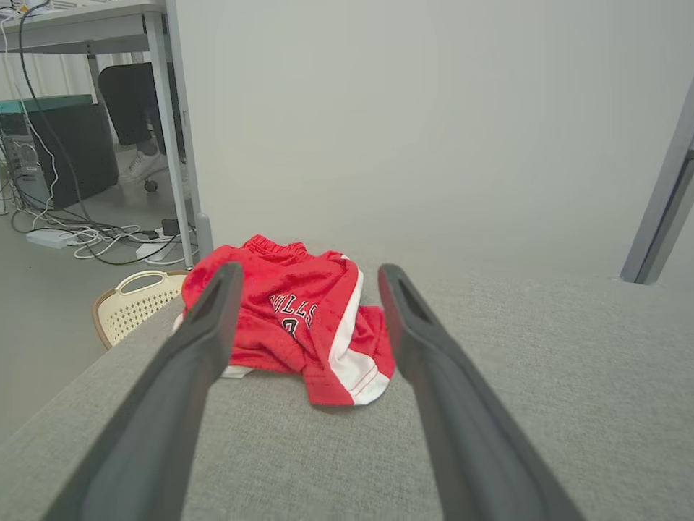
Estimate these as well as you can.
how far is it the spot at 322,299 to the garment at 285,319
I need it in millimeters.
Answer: about 43 millimetres
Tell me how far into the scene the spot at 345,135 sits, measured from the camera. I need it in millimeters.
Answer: about 758 millimetres
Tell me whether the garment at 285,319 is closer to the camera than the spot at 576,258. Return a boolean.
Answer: true
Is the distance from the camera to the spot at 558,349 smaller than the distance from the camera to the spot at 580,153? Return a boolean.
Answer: true
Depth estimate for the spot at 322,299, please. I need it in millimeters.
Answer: about 327 millimetres
